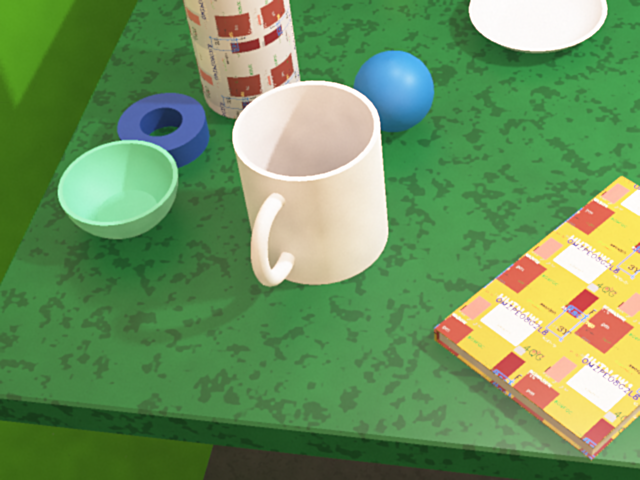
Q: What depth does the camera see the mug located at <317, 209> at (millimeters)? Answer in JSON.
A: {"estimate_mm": 707}
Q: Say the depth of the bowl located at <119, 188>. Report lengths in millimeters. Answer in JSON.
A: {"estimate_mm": 830}
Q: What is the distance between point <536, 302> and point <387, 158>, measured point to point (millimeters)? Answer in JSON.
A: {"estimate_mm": 174}
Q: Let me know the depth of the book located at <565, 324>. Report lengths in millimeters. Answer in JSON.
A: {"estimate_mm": 700}
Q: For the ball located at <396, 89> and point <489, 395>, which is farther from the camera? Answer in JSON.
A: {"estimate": "ball located at <396, 89>"}
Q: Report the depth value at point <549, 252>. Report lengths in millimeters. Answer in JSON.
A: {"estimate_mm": 740}
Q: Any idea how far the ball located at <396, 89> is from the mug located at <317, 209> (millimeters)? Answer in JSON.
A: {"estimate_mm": 143}
